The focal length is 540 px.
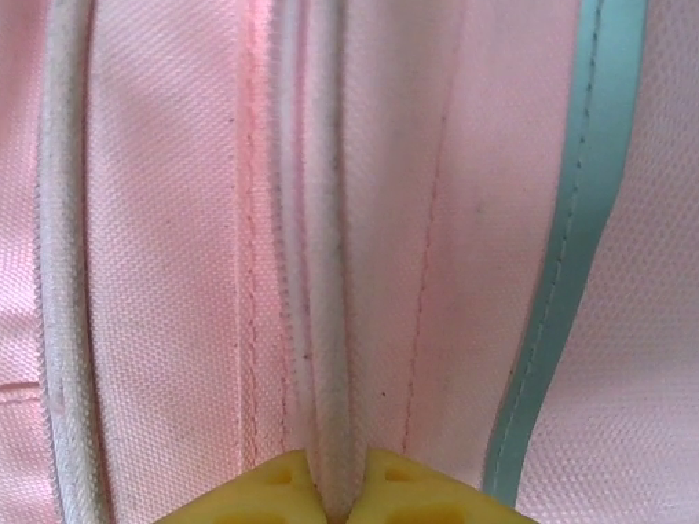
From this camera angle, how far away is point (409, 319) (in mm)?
94

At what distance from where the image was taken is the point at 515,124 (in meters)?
0.091

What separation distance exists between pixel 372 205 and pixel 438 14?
0.110 feet

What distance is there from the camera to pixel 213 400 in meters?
0.097

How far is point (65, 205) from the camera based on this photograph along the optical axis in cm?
9.4

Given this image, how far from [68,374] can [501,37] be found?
0.313 feet

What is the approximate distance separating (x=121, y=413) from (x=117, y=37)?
6.7cm

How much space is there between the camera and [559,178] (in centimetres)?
9.0

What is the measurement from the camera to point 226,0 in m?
0.089

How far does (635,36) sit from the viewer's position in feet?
0.279

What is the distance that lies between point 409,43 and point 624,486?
9.0 centimetres

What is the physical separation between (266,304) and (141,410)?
32 mm

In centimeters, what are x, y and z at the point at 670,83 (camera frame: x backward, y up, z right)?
(-8.7, 2.8, 5.1)

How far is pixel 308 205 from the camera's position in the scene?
8.0 centimetres

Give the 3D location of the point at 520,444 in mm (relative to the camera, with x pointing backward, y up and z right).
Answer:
(-102, -35, 32)

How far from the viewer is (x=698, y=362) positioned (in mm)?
100

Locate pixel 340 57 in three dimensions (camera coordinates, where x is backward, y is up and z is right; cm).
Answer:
(-8.1, 3.1, -0.1)
